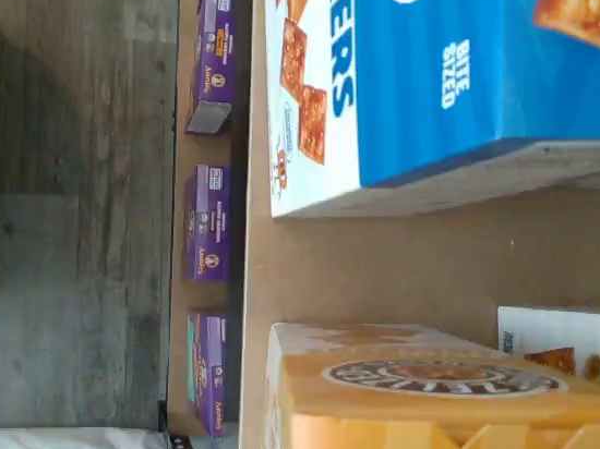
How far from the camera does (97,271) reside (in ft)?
3.299

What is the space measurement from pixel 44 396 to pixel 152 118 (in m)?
0.451

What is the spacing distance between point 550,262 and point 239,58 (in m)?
0.206

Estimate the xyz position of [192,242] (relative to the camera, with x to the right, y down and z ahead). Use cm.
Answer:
(-13.0, 2.2, 79.4)

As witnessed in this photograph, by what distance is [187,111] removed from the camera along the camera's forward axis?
38.47 inches

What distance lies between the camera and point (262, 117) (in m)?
0.333

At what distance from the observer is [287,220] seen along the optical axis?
330mm

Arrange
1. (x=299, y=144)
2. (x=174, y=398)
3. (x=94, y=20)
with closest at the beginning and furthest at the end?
(x=299, y=144), (x=174, y=398), (x=94, y=20)

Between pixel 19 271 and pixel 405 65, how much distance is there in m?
0.929

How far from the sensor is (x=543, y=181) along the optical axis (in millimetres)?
204

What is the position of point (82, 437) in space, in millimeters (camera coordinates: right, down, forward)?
(-311, 305, 939)

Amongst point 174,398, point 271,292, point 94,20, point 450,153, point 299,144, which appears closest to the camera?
point 450,153

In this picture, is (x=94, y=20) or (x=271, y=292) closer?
(x=271, y=292)

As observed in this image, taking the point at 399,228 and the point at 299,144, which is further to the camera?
the point at 399,228

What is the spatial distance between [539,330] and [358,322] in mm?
87

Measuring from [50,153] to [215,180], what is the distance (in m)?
0.359

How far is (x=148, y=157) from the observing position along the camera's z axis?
40.89 inches

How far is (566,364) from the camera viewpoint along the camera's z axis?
11.57 inches

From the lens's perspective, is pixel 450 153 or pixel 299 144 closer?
pixel 450 153

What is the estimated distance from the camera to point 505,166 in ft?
0.534

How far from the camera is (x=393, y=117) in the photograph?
17.5 centimetres

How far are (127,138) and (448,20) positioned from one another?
940mm

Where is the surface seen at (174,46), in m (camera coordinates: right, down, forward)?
(-0.202, -0.285, 1.063)
